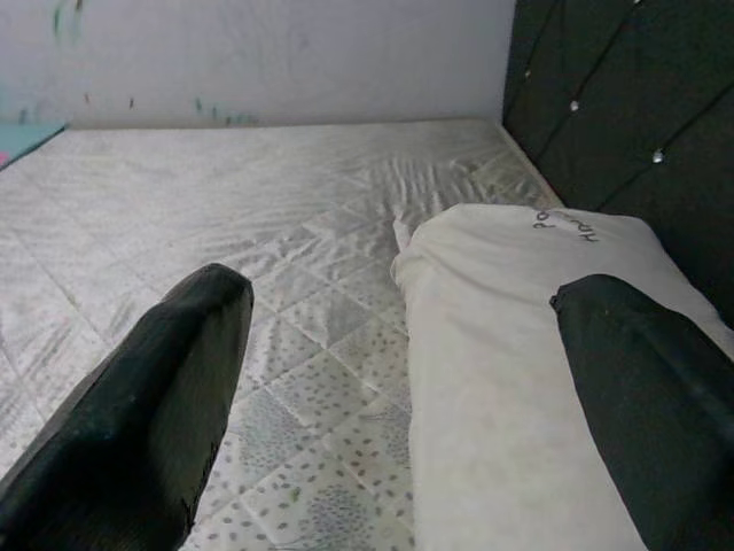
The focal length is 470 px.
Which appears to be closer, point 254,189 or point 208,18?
point 254,189

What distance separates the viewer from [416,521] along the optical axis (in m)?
0.36

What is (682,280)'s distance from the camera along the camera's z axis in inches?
18.53

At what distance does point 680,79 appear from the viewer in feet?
1.86

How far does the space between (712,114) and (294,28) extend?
974mm

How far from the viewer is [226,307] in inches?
3.30

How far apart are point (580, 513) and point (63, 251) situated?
85.6 centimetres

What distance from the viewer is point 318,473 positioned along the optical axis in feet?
1.54

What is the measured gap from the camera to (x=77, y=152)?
117.3 centimetres

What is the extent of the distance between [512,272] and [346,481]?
267mm

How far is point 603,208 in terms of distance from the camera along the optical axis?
2.443 feet

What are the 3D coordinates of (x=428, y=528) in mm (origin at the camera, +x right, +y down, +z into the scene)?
(43, 186, 336)

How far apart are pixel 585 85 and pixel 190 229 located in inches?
29.01

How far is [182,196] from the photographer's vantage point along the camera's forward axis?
963mm

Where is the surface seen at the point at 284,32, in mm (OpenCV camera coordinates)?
(-214, -603, 1186)

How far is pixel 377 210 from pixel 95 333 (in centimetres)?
50.9

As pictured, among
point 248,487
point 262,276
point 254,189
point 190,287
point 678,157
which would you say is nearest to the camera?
point 190,287

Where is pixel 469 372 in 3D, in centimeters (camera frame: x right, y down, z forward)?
(8.4, 8.5, 39.0)

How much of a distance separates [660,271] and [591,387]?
1.511ft

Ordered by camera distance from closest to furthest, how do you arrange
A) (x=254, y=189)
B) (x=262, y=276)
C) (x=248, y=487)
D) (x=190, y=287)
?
(x=190, y=287) → (x=248, y=487) → (x=262, y=276) → (x=254, y=189)

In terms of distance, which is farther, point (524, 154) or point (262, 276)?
point (524, 154)

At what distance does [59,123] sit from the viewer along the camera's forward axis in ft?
4.36

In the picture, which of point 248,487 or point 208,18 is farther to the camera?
point 208,18
